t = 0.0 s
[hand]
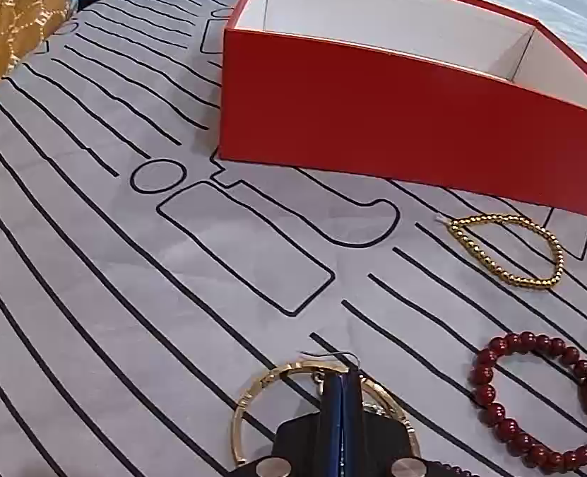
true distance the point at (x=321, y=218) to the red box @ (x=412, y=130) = 5.7 cm
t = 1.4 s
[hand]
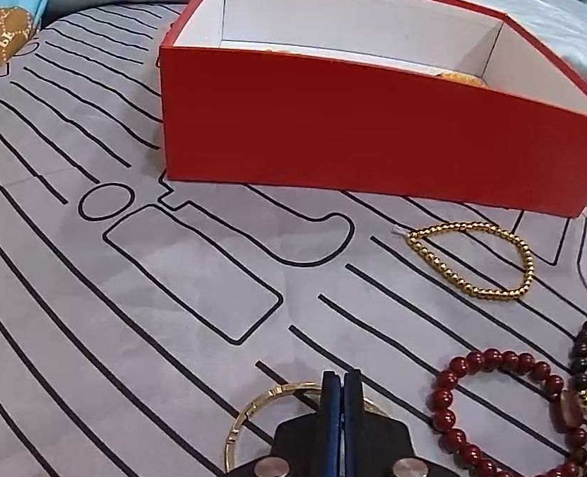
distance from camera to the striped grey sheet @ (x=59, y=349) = 13.3 cm
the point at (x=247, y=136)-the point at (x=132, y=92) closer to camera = the point at (x=247, y=136)
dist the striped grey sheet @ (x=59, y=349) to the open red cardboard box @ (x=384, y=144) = 15.2 cm
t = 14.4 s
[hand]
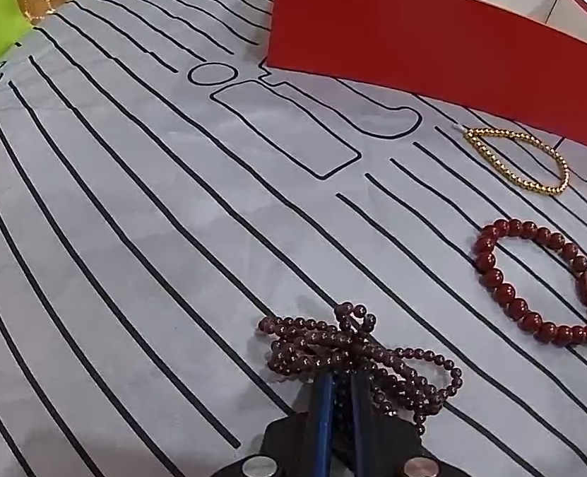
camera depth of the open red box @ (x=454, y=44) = 19.7 cm
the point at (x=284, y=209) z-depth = 16.6 cm
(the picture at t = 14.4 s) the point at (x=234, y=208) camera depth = 16.4 cm
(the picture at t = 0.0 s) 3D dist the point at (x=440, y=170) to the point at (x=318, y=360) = 11.6 cm
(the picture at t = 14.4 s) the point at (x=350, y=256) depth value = 15.6 cm
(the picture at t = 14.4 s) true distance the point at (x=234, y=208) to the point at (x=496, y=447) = 12.6 cm
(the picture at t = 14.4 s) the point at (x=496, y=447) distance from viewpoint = 11.6 cm
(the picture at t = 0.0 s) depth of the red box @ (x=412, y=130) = 18.6 cm
